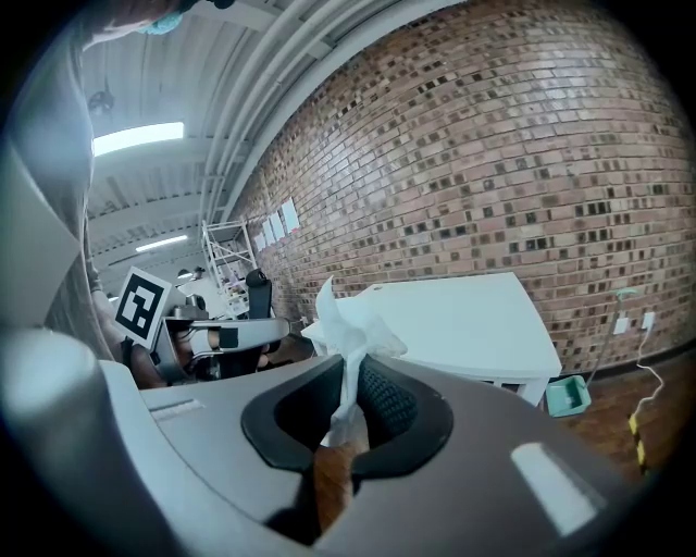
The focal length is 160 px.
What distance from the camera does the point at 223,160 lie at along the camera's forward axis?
1469 millimetres

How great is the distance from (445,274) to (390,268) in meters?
0.318

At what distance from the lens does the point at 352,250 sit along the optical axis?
112.2cm

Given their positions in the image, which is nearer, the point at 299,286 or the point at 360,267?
the point at 360,267

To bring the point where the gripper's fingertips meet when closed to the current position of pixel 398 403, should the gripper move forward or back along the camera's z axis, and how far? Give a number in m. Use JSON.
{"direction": "back", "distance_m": 0.042}

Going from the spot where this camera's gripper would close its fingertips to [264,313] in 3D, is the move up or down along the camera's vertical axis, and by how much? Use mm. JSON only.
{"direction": "down", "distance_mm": 298}

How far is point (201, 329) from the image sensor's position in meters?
0.118

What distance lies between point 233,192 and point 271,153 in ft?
4.837

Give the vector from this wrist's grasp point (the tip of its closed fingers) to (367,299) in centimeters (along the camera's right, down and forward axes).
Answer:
(9.5, 7.5, 73.1)

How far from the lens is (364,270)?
43.70 inches

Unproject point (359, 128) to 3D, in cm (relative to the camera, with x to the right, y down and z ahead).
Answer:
(5.8, -89.9, 80.8)

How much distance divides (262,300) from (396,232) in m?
1.286

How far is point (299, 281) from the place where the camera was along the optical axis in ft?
5.469

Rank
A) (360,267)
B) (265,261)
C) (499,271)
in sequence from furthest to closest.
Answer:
(265,261) > (360,267) > (499,271)

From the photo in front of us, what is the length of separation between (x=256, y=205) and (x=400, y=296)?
2071 mm

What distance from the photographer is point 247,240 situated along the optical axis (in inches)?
86.52

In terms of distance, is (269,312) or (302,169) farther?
(269,312)

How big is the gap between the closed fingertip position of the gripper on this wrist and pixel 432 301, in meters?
0.591

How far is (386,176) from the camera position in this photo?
82.2 cm

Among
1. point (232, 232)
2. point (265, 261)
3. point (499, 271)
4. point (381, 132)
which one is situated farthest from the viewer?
point (232, 232)

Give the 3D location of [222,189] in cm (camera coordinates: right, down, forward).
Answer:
(-223.9, -149.8, 225.2)

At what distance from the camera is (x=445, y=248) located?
0.752 metres

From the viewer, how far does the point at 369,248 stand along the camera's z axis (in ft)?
3.398

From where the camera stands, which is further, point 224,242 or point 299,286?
point 224,242

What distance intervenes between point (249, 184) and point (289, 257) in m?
1.277

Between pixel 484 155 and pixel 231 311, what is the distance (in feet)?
9.623

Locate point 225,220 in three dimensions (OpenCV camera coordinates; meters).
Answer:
(-2.697, -1.190, 2.958)
